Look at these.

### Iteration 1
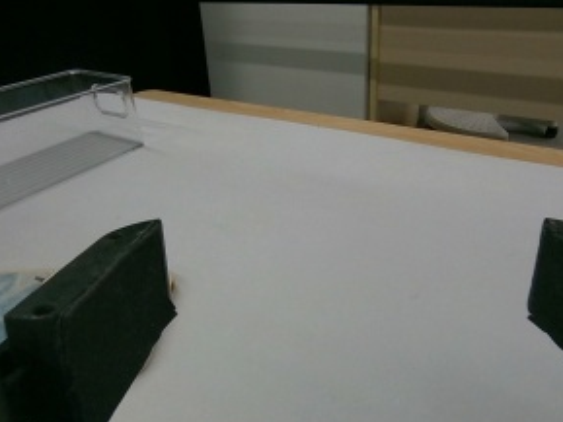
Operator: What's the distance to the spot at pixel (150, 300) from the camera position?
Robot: About 89 millimetres

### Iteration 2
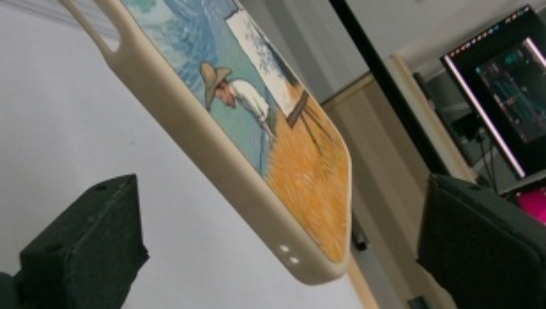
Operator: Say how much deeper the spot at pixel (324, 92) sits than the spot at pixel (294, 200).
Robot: About 1448 millimetres
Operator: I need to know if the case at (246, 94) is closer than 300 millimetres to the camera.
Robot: Yes
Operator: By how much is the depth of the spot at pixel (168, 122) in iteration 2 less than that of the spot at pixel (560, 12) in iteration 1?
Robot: 1034 millimetres
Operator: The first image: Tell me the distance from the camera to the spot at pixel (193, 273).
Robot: About 279 millimetres
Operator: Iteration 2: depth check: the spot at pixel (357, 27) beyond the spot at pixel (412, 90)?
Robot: No
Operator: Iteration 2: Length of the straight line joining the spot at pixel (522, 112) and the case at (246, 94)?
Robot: About 1813 millimetres
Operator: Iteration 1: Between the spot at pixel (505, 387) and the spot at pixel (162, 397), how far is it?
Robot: About 160 millimetres
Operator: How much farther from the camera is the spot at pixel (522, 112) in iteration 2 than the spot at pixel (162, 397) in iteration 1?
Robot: 1408 millimetres
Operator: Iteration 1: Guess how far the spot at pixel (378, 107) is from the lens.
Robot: About 1587 millimetres
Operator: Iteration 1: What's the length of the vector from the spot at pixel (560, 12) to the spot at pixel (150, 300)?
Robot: About 1430 millimetres
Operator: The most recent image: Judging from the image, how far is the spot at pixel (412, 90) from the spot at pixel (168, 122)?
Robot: About 1455 millimetres
